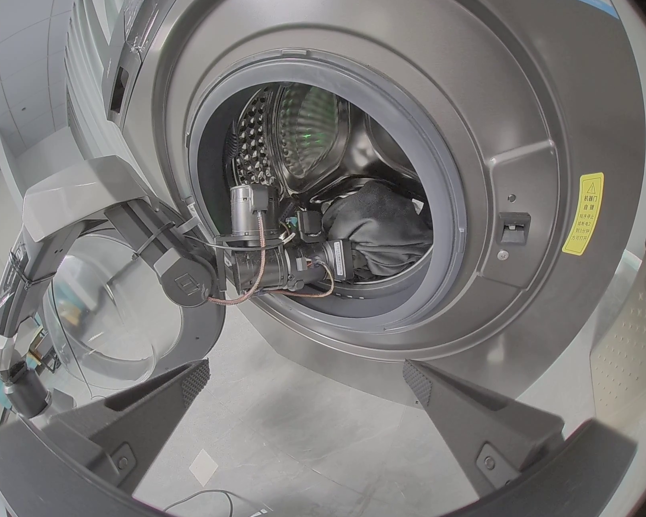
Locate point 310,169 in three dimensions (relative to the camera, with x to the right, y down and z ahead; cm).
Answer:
(-2.7, -21.6, 47.9)

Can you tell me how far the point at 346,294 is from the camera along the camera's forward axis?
33.7cm

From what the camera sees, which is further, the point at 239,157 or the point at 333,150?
the point at 333,150

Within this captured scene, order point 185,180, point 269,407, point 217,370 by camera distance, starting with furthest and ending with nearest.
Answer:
point 217,370, point 269,407, point 185,180

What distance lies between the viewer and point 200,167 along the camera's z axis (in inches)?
8.41

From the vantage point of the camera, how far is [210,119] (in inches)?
6.25

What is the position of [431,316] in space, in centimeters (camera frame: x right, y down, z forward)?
(11.5, 6.0, 20.3)

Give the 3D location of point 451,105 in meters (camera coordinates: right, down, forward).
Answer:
(0.073, -0.084, 0.090)

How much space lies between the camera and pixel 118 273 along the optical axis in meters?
0.249

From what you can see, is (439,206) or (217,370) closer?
(439,206)

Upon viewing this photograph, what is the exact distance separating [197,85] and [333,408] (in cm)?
65.7

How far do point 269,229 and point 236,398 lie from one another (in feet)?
2.036

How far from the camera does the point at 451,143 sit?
0.338ft

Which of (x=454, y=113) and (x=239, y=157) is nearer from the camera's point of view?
(x=454, y=113)

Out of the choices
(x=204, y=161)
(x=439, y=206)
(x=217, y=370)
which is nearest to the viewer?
(x=439, y=206)

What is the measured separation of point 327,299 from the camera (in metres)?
0.336

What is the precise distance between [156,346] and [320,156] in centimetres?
54.6

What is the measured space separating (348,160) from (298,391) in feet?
1.999

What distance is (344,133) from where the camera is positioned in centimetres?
37.7

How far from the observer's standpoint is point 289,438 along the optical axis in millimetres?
419

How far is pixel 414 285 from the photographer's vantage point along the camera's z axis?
0.793ft

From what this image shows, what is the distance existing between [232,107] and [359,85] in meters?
0.136

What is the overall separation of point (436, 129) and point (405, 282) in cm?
19.9
